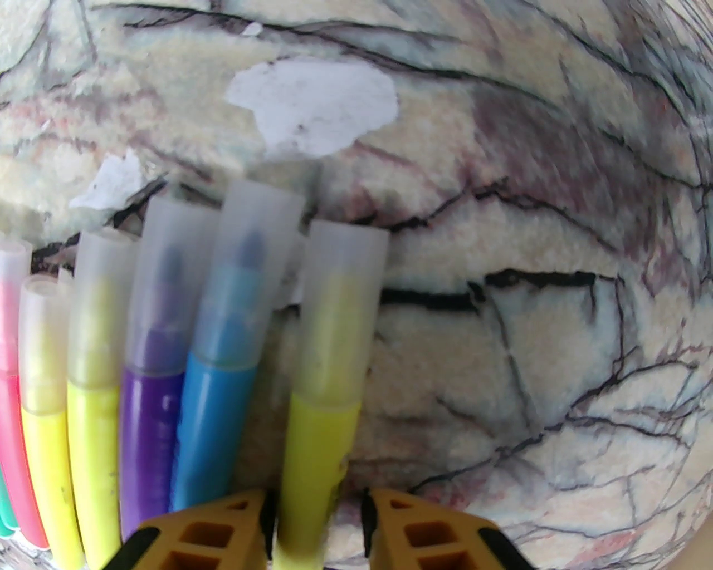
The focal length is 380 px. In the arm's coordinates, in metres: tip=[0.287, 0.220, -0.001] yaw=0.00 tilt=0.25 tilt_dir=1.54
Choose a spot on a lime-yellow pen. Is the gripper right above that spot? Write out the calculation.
Lime-yellow pen: pixel (319, 440)
Where the gripper would land: (329, 474)
Offset right in the image: about -0.003 m
Offset up in the image: about 0.021 m
Image right, in the arm's axes = (cos(yaw), sin(yaw)) = (cos(0.00), sin(0.00)) = (1.000, 0.000)
Image up, in the arm's axes = (-sin(yaw), cos(yaw)) = (0.000, 1.000)
Move = offset right * image right + offset up * image up = -0.003 * (1.000, 0.000) + 0.021 * (0.000, 1.000) = (-0.003, 0.021) m
Goal = tip + move = (0.287, 0.220) + (-0.003, 0.021) = (0.284, 0.241) m
Length of the move = sqrt((-0.003)^2 + 0.021^2) = 0.021 m
Lined up (within 0.02 m)? 0.021 >= 0.02, so no
